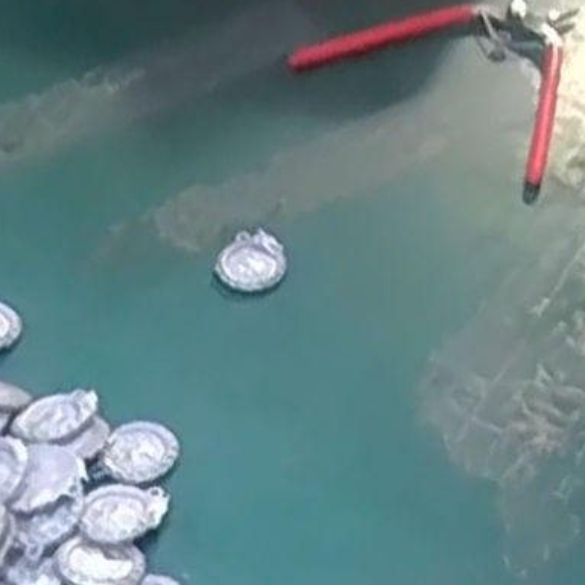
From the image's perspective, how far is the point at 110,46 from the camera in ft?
1.995

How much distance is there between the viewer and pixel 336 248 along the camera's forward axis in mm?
491

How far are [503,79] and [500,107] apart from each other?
0.024 meters

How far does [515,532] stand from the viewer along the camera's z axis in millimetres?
396

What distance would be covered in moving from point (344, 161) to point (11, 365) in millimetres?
177

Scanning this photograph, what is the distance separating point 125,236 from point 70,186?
0.040 meters

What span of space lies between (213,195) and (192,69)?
0.098m

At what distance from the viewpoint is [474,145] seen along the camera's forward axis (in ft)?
1.771

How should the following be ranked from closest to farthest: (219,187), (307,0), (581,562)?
(581,562) → (219,187) → (307,0)

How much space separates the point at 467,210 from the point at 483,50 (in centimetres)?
11.5

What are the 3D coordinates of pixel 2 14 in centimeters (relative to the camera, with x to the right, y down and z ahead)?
(-14.8, -14.1, 62.5)

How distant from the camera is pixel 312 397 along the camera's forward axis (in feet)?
1.453

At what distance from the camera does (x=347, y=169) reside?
0.531 metres

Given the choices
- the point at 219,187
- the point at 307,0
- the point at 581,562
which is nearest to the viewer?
the point at 581,562

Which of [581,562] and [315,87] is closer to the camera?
[581,562]

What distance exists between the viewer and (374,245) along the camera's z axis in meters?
0.494

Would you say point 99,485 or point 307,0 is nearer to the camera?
point 99,485

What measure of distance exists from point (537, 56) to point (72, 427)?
30.5 cm

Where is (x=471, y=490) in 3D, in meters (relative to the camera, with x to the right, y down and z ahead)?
(0.064, 0.070, 0.409)

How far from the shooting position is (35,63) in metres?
0.592

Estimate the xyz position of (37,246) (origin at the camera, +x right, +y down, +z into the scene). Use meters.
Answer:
(-0.106, -0.018, 0.498)

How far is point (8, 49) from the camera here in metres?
0.602

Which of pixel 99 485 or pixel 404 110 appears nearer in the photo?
pixel 99 485
